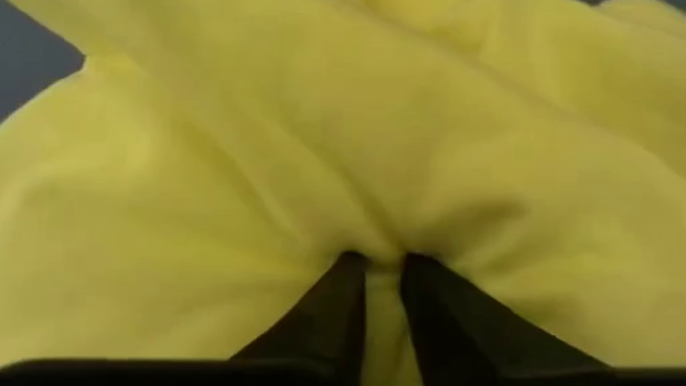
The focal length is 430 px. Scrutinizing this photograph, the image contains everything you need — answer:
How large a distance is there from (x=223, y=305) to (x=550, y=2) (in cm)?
11.2

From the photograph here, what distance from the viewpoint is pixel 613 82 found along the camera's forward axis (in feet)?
0.332

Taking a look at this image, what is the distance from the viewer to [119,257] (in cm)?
12.0

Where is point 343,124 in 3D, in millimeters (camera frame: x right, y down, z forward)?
(0, -17, 107)

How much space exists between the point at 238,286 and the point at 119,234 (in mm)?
38

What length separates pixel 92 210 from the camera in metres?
0.122

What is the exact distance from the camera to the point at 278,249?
0.379 feet

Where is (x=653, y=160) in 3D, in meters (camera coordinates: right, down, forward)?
(0.070, -0.007, 0.097)

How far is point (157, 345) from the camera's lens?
0.116 m

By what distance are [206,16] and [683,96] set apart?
0.117m

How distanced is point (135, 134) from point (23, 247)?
0.048 m

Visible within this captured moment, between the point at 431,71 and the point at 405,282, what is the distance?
0.167ft

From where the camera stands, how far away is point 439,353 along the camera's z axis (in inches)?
3.14

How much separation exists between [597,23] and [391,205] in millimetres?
65

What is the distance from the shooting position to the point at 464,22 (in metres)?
0.109

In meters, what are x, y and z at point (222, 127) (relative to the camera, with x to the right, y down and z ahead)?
(-0.032, -0.017, 0.115)

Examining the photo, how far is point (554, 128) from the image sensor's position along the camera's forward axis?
101 mm

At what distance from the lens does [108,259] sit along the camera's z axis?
0.397ft
